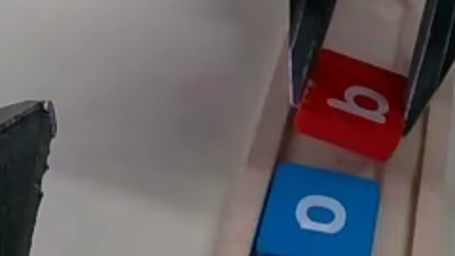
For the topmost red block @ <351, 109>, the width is 3 centimeters.
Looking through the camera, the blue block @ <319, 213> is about 21 centimeters away.
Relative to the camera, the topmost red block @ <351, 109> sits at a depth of 23 centimeters.
